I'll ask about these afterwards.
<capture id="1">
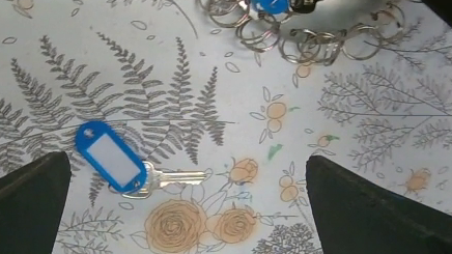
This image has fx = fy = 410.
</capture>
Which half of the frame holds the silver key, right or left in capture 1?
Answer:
Left
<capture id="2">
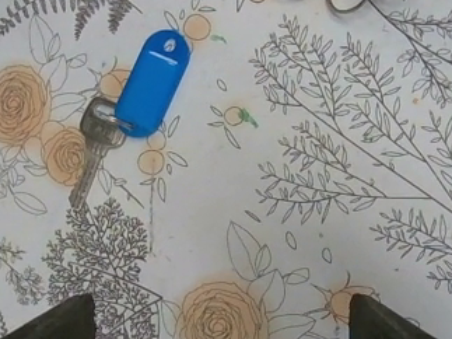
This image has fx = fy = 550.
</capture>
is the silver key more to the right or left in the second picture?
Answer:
Left
